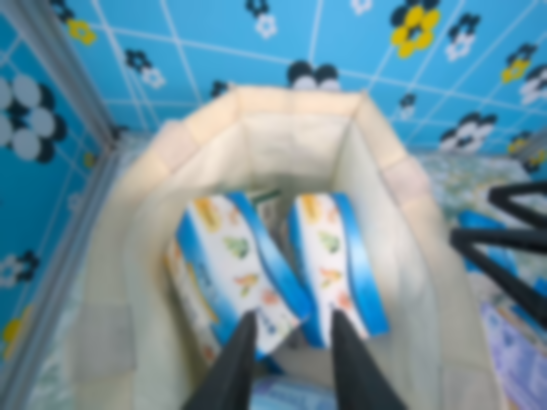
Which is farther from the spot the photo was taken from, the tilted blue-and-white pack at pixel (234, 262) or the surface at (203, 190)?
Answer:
The surface at (203, 190)
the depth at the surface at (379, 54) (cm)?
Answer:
Roughly 45.0 cm
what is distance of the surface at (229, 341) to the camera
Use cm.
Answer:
Roughly 7.9 cm
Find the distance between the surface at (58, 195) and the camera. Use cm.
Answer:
Roughly 45.2 cm
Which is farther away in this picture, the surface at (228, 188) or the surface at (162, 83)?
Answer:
The surface at (162, 83)
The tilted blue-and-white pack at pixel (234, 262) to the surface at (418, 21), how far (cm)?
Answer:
Roughly 52.3 cm
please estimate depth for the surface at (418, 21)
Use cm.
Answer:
Roughly 40.1 cm
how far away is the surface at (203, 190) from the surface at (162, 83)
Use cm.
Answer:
Roughly 34.7 cm
